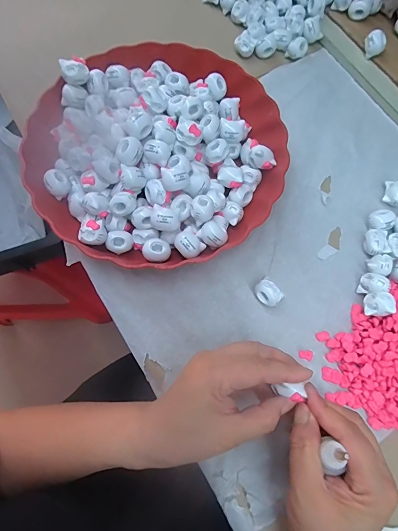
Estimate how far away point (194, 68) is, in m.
0.303
